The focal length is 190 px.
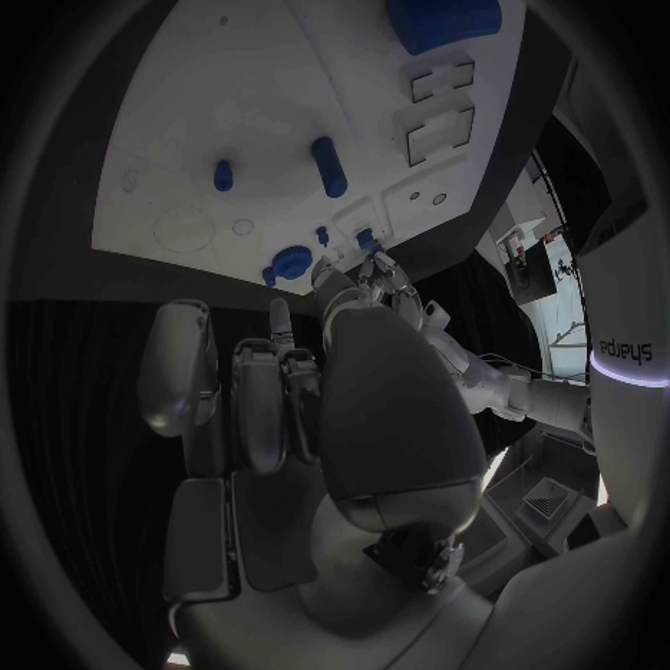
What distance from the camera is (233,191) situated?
12.3 cm

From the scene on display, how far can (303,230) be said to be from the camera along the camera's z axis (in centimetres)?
22.9

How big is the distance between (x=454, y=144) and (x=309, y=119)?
0.139 meters

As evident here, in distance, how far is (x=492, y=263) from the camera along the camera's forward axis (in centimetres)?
141.9

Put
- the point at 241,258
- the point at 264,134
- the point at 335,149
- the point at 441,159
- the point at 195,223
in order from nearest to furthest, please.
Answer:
the point at 264,134 → the point at 335,149 → the point at 195,223 → the point at 441,159 → the point at 241,258

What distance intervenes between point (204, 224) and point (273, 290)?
0.212 meters

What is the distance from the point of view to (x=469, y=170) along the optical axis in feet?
0.612

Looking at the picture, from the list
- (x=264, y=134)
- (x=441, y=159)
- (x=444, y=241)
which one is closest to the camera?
(x=264, y=134)

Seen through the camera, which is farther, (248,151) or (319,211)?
(319,211)

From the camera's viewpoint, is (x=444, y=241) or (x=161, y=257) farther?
(x=444, y=241)

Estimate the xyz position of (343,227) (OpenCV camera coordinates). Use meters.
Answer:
(0.012, -0.115, 0.242)

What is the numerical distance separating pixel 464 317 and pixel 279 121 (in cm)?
179.3

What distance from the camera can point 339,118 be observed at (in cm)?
10.1

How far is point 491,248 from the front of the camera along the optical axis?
4.642 feet

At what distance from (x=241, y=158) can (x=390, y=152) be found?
5.50 inches

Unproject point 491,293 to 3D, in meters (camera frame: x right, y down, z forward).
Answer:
(1.413, -0.297, 1.388)

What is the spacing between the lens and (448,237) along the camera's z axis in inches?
15.73

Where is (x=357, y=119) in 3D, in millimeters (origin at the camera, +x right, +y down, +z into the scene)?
(19, -137, 116)

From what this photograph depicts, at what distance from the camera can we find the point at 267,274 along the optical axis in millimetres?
276

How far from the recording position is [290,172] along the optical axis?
131 millimetres

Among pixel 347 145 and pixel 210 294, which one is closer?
pixel 347 145

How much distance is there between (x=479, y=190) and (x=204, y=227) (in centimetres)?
40.5

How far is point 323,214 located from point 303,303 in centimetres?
29.7
